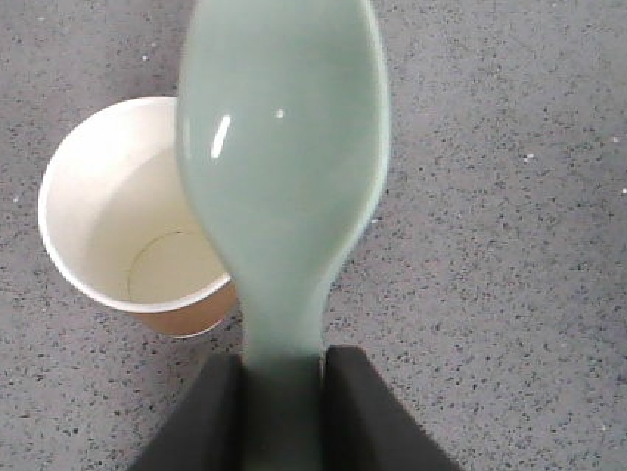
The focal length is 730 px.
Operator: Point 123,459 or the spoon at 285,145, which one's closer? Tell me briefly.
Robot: The spoon at 285,145, it seems.
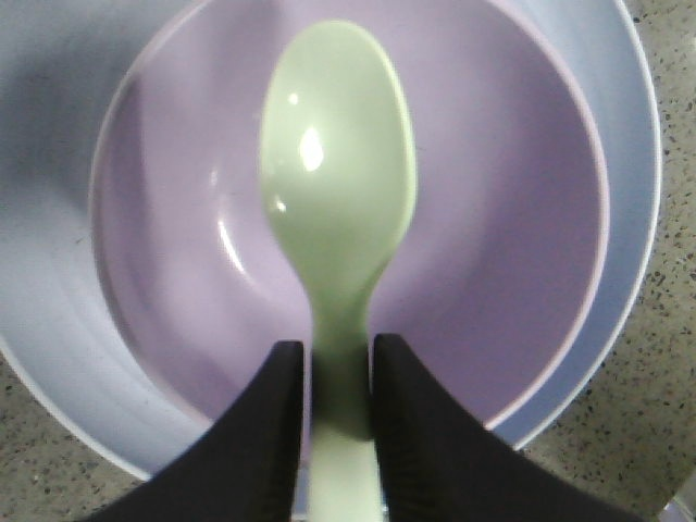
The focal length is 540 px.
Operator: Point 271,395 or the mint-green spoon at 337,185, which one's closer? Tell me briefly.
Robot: Point 271,395, it seems.
